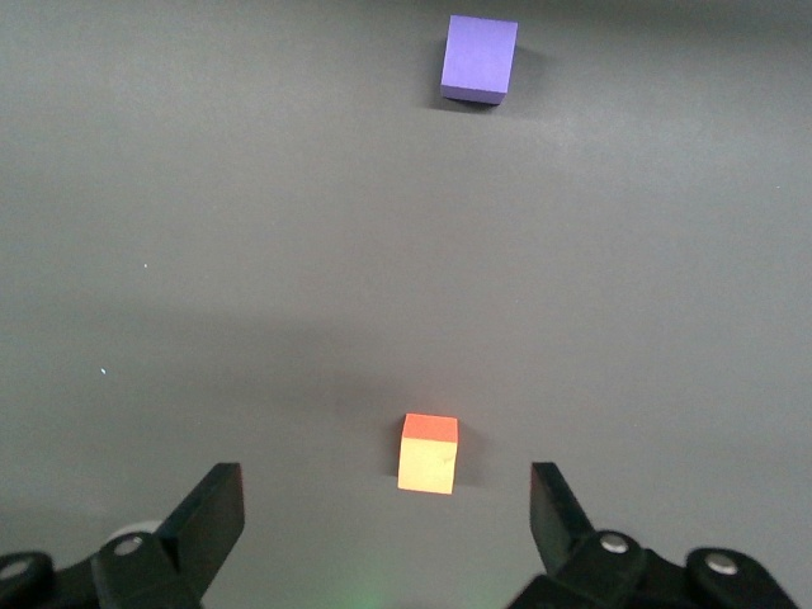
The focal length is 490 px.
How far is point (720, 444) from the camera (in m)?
0.557
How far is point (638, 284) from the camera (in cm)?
52.7
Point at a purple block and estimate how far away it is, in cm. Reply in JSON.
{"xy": [480, 45], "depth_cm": 44.0}
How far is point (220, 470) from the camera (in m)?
0.149
